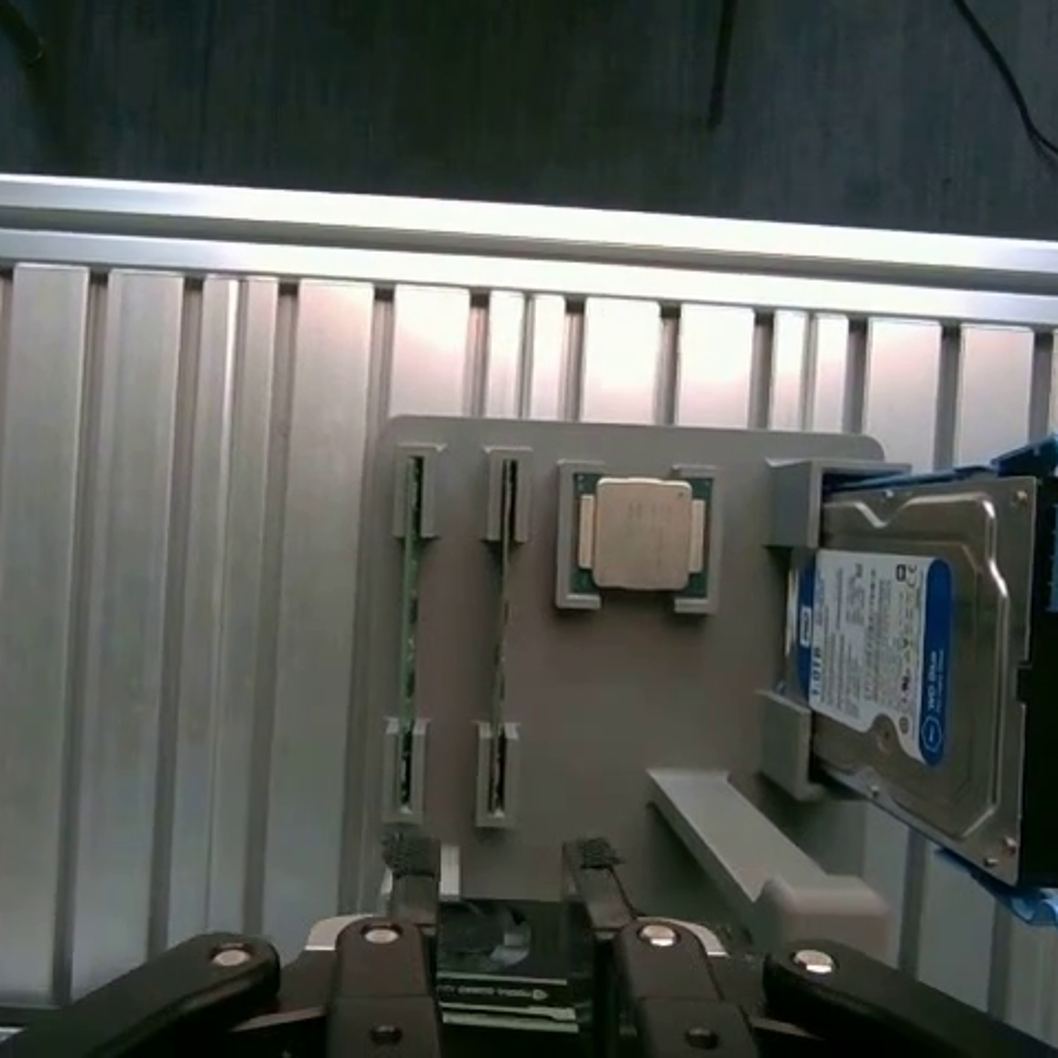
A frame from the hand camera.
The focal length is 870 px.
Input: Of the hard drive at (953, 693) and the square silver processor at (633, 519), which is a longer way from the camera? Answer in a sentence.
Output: Between the hard drive at (953, 693) and the square silver processor at (633, 519), the more distant from the lens is the square silver processor.
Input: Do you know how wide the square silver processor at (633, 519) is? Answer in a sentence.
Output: The real-world width of the square silver processor at (633, 519) is close to 4.3 cm.
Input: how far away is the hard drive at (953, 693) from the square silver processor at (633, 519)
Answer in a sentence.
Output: The vector from the square silver processor at (633, 519) to the hard drive at (953, 693) has a length of 13.5 cm.
